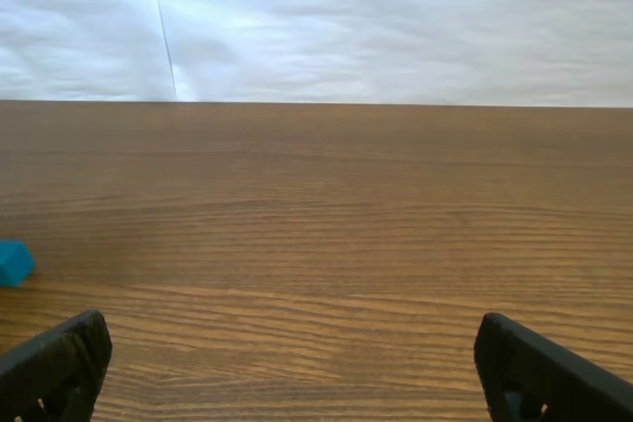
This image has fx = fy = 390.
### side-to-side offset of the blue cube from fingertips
Left 23 cm

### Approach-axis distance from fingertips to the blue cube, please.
17 cm

